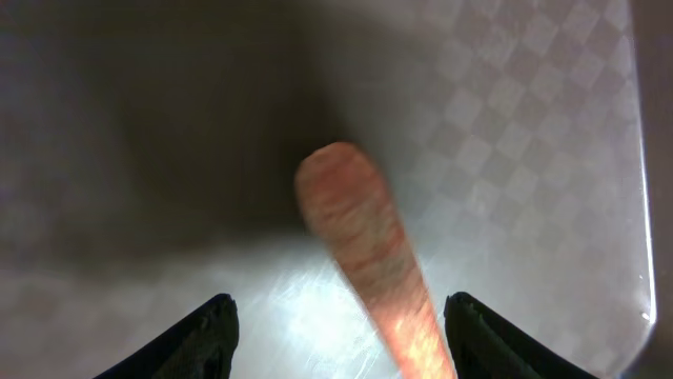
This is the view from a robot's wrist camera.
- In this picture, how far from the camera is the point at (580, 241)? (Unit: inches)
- 5.6 inches
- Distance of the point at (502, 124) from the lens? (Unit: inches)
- 5.0 inches
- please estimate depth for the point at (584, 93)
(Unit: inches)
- 5.2 inches
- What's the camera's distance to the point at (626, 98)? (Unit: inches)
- 5.3 inches
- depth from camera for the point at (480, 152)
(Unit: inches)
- 5.0 inches
